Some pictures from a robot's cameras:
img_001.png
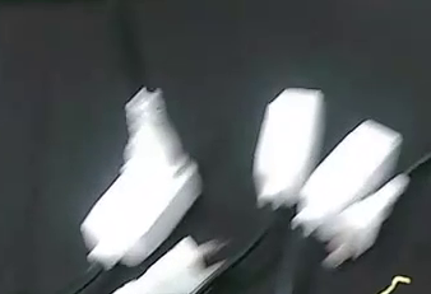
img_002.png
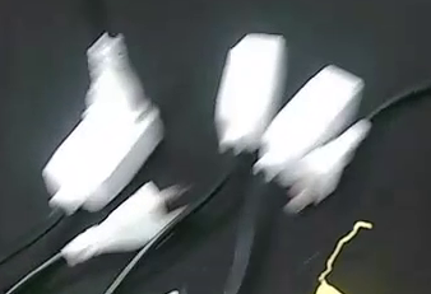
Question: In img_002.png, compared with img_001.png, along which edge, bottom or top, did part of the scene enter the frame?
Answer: bottom

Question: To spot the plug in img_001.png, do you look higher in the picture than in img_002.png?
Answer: no

